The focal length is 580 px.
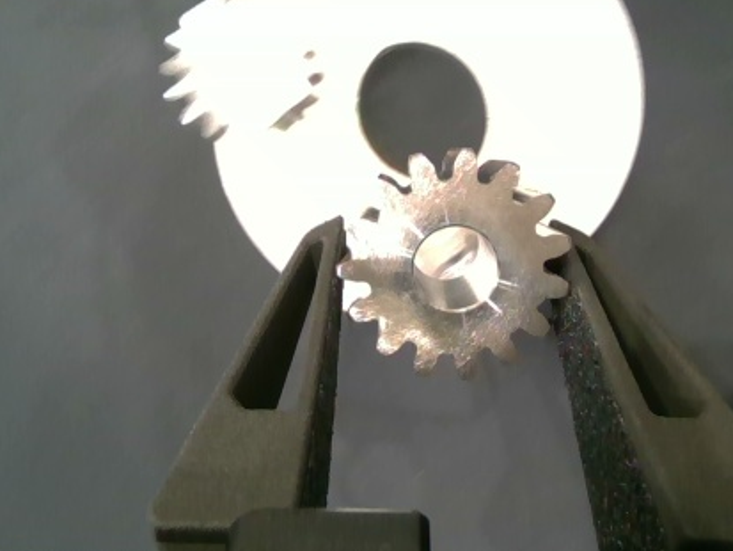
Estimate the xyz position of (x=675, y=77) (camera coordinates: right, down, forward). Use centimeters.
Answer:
(10.4, -6.7, 18.5)

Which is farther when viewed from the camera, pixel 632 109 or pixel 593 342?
pixel 632 109

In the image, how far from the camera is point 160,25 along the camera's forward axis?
0.21 meters

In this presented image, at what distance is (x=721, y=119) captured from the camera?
0.18 meters

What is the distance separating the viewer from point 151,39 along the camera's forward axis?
8.14 inches

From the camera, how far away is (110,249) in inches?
8.66

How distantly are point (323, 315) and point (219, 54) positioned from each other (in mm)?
108

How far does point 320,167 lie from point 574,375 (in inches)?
4.84

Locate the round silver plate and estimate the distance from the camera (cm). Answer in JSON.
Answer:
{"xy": [607, 98], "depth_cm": 18.7}

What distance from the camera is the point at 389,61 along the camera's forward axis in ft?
0.64

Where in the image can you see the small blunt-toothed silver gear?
(453, 271)

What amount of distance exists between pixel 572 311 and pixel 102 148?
0.601 ft

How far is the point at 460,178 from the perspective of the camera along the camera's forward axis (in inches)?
3.98

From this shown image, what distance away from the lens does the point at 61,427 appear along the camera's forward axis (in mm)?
234

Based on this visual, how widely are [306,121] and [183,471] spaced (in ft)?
0.49

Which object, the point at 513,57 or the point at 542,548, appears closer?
the point at 513,57

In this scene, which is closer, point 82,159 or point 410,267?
point 410,267

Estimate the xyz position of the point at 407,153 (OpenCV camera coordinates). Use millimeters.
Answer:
(14, -42, 198)

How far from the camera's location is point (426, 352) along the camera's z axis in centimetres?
10.5
